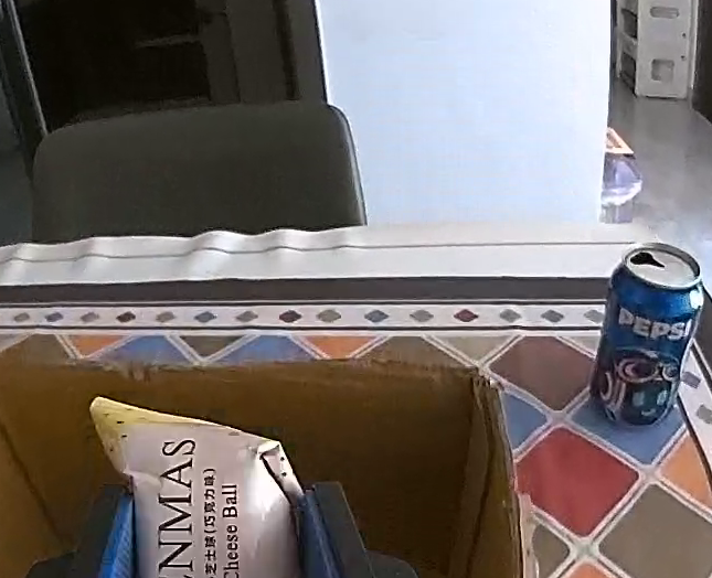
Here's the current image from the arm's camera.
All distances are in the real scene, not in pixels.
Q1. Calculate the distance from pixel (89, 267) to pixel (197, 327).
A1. 17.2 centimeters

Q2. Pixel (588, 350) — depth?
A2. 49.7 centimeters

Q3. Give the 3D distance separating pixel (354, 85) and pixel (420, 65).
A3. 13.8 centimeters

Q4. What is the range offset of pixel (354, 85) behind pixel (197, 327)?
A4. 78.6 centimeters

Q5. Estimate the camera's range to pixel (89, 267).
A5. 64.1 centimeters

